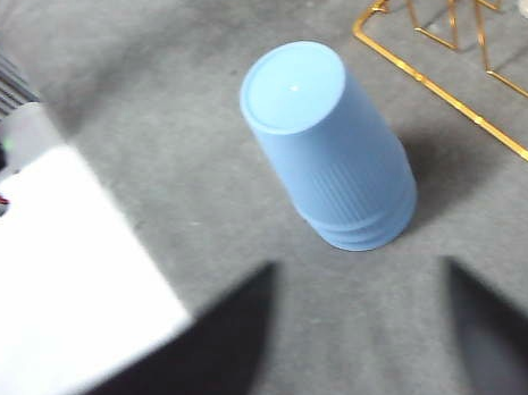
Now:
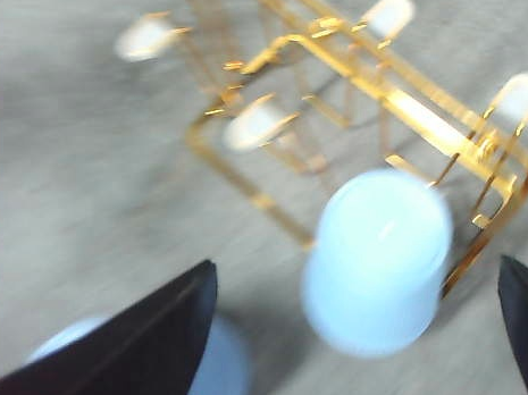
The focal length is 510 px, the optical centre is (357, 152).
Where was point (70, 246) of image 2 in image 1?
hidden
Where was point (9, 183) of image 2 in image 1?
[214, 68]
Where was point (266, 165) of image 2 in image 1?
[420, 46]
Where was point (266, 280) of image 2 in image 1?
[419, 133]
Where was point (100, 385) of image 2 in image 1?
on the gripper
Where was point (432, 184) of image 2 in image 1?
out of view
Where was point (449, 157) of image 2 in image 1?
out of view
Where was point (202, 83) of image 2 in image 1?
out of view
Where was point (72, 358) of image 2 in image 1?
on the gripper
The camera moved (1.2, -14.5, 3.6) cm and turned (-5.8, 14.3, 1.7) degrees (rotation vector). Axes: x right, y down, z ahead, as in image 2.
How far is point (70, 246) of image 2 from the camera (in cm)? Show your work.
Same point in image 1: hidden, so can't triangulate
Depth ≈ 37.4 cm
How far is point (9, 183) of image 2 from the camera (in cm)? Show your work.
Same point in image 1: (214, 68)
Lens distortion: small
Without the rotation = (214, 68) rotated by (5.8, -14.3, -1.7) degrees = (54, 8)
Disparity in y = 8 − 183 = -175 px
Pixels from centre = 8 − 152 = -144 px
Depth = (focal length × move down − pixels from centre × move ahead) / disparity = (510 × (-14.5) − (-144) × 3.6) / (-175) = (-7395 − (-518.4)) / (-175) = -6876.6 / (-175) = 39.3 cm
